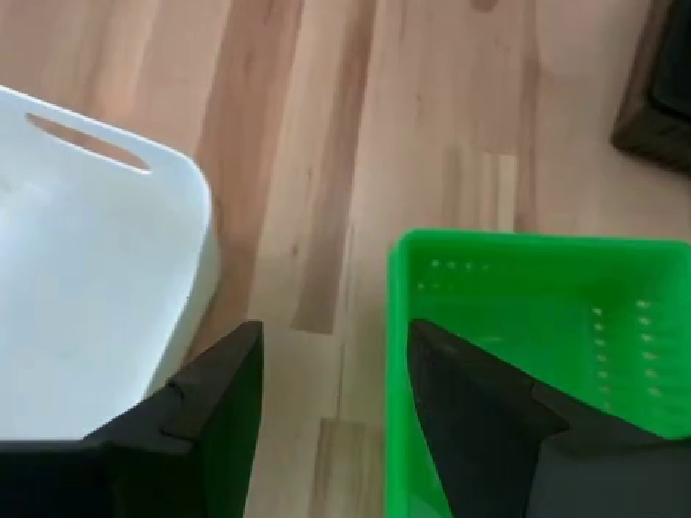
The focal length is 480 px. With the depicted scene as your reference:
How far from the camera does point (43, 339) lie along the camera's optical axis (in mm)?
224

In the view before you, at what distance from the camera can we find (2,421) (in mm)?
214

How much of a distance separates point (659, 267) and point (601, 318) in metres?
0.05

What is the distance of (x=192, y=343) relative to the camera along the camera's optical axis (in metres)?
0.23

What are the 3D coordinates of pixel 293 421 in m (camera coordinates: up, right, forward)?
(-0.079, -0.025, 0.229)

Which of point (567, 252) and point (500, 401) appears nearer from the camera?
point (500, 401)

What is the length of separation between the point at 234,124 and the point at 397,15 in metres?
0.12

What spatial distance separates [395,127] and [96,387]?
0.21 m

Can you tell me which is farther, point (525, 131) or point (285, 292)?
point (525, 131)

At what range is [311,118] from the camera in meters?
0.27

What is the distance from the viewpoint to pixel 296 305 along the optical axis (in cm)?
24.3

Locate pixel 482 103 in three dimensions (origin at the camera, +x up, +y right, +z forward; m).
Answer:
(0.088, 0.077, 0.280)

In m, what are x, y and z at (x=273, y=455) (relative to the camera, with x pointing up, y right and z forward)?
(-0.094, -0.035, 0.225)

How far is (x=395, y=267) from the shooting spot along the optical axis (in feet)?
0.60

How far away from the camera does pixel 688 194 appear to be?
0.908 feet

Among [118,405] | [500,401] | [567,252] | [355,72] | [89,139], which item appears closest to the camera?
[500,401]

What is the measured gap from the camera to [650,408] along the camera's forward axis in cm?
20.7

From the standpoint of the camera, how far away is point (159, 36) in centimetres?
27.3

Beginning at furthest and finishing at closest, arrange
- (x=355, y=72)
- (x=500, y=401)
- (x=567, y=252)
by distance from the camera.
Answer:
(x=355, y=72) → (x=567, y=252) → (x=500, y=401)

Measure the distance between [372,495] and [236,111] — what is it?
213 millimetres

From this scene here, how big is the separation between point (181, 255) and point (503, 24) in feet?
0.76

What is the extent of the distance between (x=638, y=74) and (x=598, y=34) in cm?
4.7

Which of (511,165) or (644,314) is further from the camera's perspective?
(511,165)
